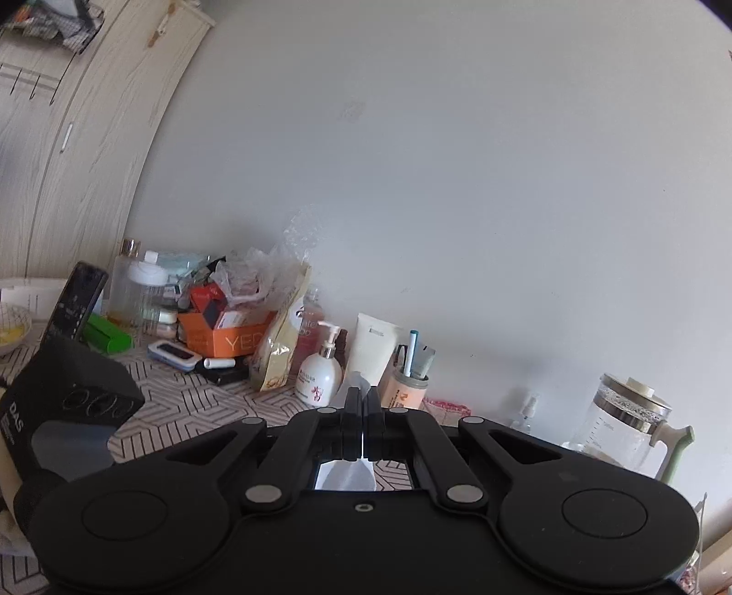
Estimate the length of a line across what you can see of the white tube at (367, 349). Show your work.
Real size: about 6.4 cm
Opposite edges: (352, 344), (390, 357)
Size in the image = sqrt((390 - 352)^2 + (357 - 344)^2) = 40 px
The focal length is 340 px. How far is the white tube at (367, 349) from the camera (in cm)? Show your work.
Depth = focal length * real size / size in the image = 340 * 6.4 / 40 = 54.4 cm
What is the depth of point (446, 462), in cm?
7.1
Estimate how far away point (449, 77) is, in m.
0.586
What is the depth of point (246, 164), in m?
0.781
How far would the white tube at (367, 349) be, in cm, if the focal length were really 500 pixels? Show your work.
Depth = focal length * real size / size in the image = 500 * 6.4 / 40 = 80.0 cm
